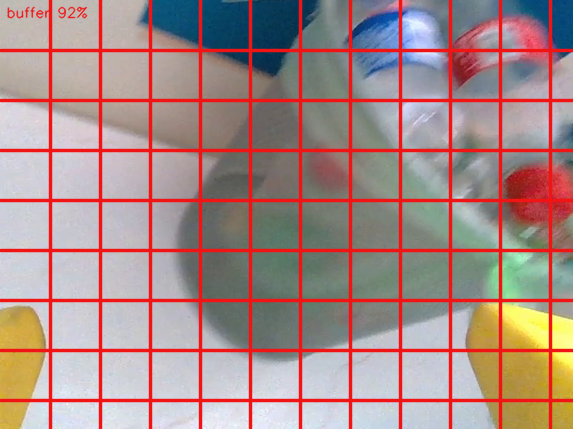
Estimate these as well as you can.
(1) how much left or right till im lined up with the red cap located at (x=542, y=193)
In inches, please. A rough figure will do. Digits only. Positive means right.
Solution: 6
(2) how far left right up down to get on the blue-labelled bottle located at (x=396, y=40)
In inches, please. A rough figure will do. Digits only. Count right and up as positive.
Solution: 3, 1
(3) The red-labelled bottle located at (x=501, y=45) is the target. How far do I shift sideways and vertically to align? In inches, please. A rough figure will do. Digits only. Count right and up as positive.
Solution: 6, 1
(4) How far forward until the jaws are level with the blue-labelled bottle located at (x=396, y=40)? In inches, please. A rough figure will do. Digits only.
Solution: 7
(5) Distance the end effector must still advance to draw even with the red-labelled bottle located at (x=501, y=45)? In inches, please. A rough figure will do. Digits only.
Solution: 7
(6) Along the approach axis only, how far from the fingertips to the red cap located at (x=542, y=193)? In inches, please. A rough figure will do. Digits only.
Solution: 4
